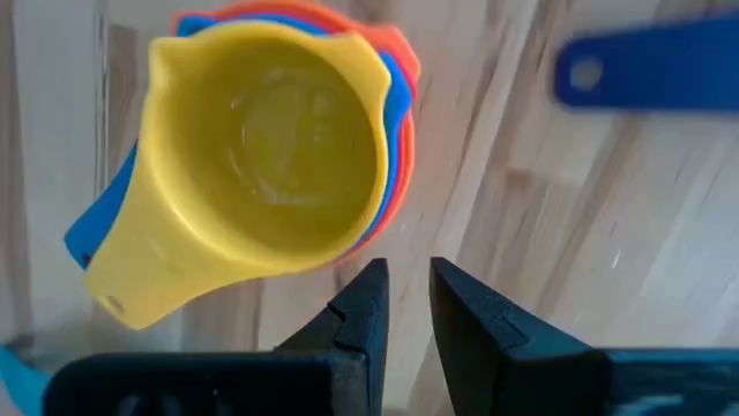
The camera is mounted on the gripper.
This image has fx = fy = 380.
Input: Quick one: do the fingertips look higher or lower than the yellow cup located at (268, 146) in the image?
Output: lower
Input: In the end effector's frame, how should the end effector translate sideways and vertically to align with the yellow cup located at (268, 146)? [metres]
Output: 0.050 left / 0.030 up
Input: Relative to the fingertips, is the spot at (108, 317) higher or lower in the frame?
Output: lower
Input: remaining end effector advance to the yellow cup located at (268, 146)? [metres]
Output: 0.039
